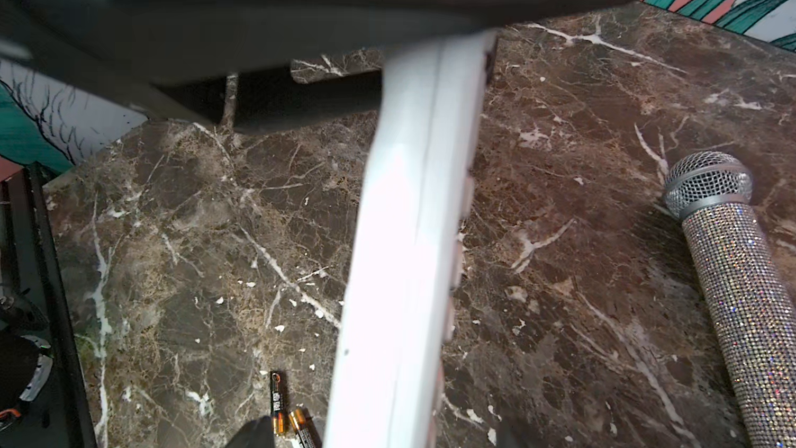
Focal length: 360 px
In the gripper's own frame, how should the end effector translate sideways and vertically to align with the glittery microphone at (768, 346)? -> Right 229 mm, down 60 mm.
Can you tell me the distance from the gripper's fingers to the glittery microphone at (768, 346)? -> ~254 mm.
